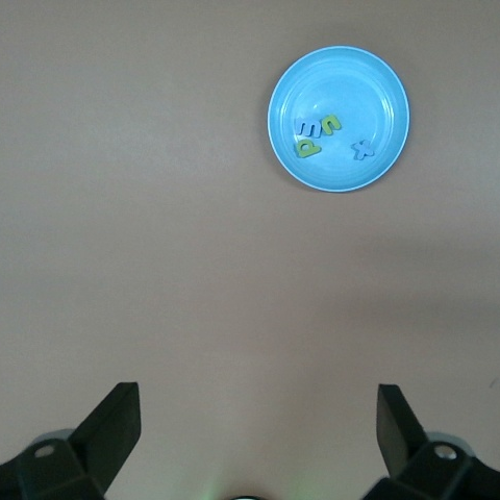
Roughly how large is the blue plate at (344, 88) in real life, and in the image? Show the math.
Physical size ~ 19.9 cm
Edges: (338, 46), (338, 191)
Size in the image = 191 - 46 = 145 px
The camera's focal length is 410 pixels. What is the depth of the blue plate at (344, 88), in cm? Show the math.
Distance = focal length * physical size / size in the image = 410 * 19.9 / 145 = 56.3 cm
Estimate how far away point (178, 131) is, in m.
0.606
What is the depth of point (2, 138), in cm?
61.7
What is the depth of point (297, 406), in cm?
67.1
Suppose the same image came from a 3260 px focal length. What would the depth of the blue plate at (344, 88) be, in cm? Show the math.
Distance = focal length * physical size / size in the image = 3260 * 19.9 / 145 = 447.4 cm
